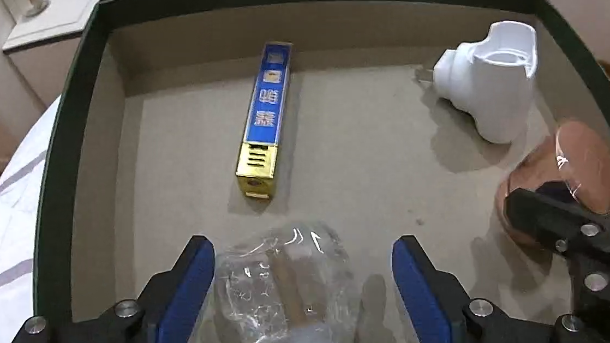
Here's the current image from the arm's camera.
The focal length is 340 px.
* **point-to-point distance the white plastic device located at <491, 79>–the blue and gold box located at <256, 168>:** 11 cm.
